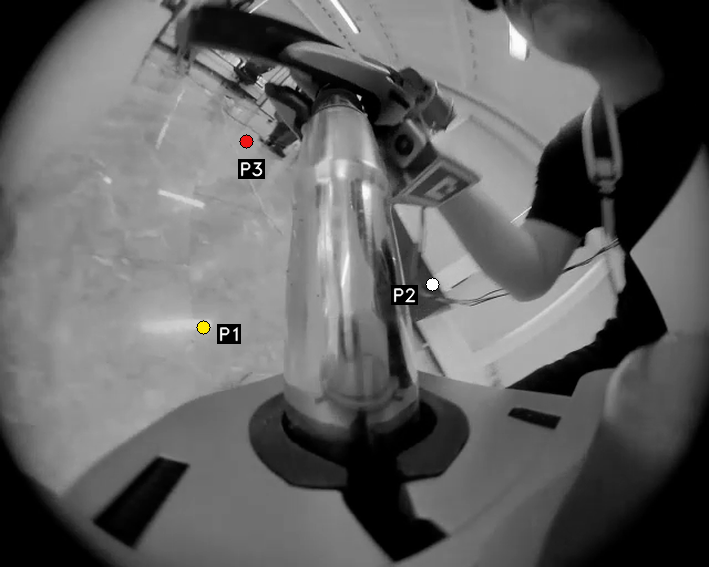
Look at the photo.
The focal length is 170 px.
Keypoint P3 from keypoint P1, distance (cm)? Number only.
182.6
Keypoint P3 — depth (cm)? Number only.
119.9
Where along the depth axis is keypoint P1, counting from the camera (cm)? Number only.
37.6
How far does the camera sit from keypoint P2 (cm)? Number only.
121.6
